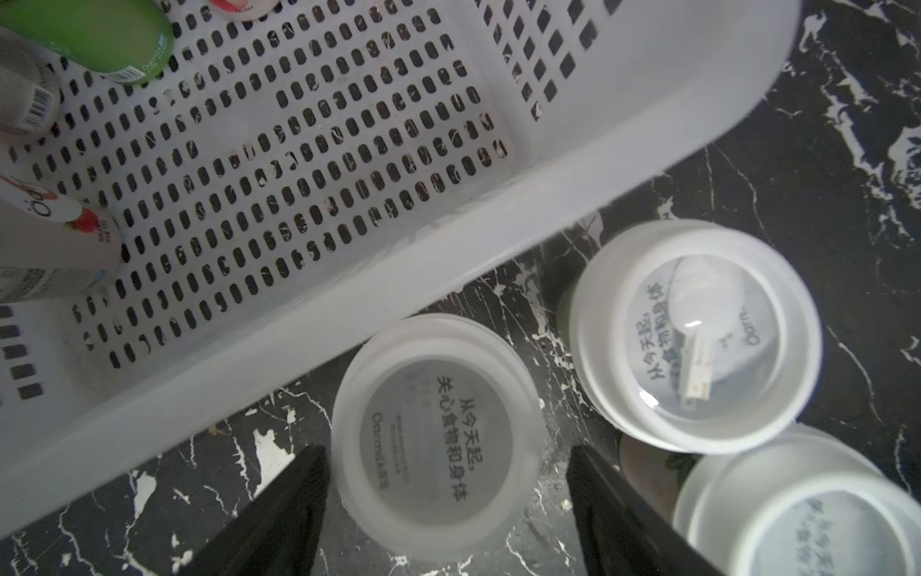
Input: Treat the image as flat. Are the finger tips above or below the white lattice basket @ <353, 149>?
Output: below
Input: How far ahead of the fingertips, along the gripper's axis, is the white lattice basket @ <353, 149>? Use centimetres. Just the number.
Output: 12.4
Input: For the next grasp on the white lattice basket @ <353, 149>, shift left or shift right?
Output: left
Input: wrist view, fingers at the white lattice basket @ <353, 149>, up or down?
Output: up
